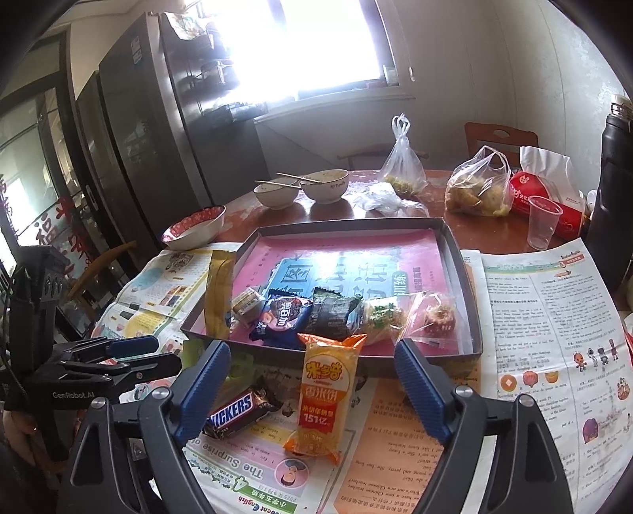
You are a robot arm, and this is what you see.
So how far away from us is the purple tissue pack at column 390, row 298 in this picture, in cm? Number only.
No purple tissue pack in view
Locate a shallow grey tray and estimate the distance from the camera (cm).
column 470, row 292, 19.9 centimetres
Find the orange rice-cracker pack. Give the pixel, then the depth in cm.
column 328, row 391, 15.5 centimetres
